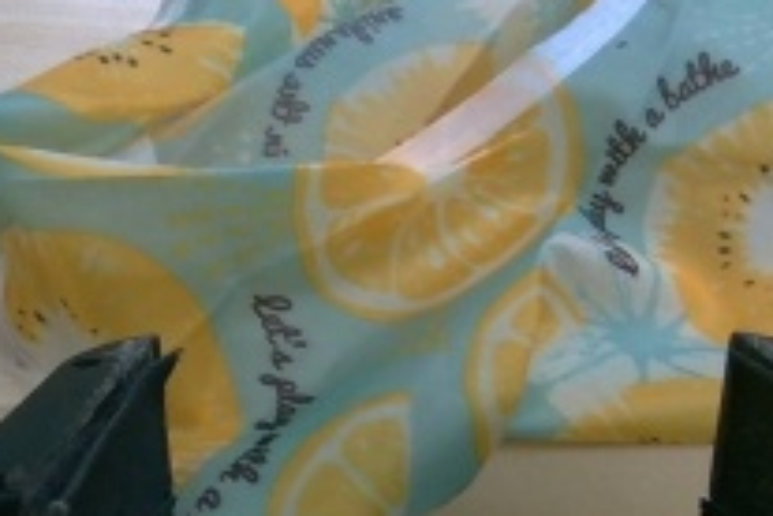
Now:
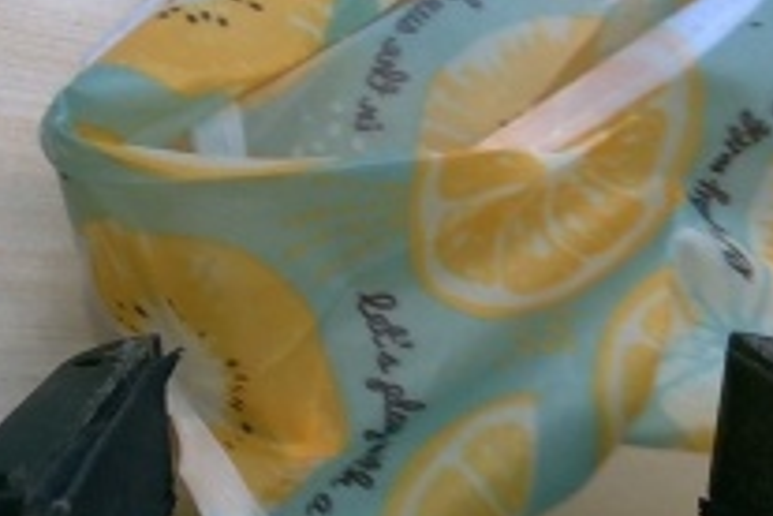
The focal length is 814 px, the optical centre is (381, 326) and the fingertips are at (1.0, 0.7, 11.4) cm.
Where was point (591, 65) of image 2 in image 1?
[477, 88]
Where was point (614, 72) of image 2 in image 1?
[494, 95]
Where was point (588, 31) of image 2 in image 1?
[471, 57]
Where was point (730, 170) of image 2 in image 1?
[618, 180]
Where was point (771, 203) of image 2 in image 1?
[663, 208]
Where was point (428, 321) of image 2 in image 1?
[322, 323]
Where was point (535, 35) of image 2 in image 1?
[423, 63]
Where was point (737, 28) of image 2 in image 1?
[603, 48]
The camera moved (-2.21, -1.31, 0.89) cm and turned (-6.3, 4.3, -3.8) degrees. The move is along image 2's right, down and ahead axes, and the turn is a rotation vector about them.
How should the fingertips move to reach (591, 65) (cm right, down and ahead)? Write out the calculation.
Match in image 1: (477, 88)
Lens distortion: small
With the camera's turn undone = (477, 88) rotated by (6.3, -4.3, 3.8) degrees = (437, -6)
Parallax in x = 437 - 591 = -154 px
Pixels from centre = 437 - 381 = 56 px
Depth = (focal length · move right - pixels from centre · move ahead) / parallax = (814 · (-2.21) - 56 · 0.89) / (-154) = (-1798.94 - 49.84) / (-154) = -1848.78 / (-154) = 12.0 cm
Right of the camera = (x - centre x) · depth / focal length = (591 - 381) · 12.0 / 814 = 3.1 cm
Down from the camera = (y - centre y) · depth / focal length = (65 - 326) · 12.0 / 814 = -3.8 cm
Offset = (right, down, depth) - fingertips = (3.1, -3.8, 12.0) - (1.0, 0.7, 11.4) = (2.1, -4.5, 0.6) cm
Would closing now pinch that exact spot? no
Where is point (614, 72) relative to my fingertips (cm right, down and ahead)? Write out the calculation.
Match in image 1: (494, 95)
Lens distortion: small
With the camera's turn undone = (494, 95) rotated by (6.3, -4.3, 3.8) degrees = (454, 4)
Parallax in x = 454 - 614 = -160 px
Pixels from centre = 454 - 381 = 73 px
Depth = (focal length · move right - pixels from centre · move ahead) / parallax = (814 · (-2.21) - 73 · 0.89) / (-160) = (-1798.94 - 64.97) / (-160) = -1863.91 / (-160) = 11.6 cm
Right of the camera = (x - centre x) · depth / focal length = (614 - 381) · 11.6 / 814 = 3.3 cm
Down from the camera = (y - centre y) · depth / focal length = (72 - 326) · 11.6 / 814 = -3.6 cm
Offset = (right, down, depth) - fingertips = (3.3, -3.6, 11.6) - (1.0, 0.7, 11.4) = (2.3, -4.3, 0.2) cm
Would closing now pinch that exact spot? no
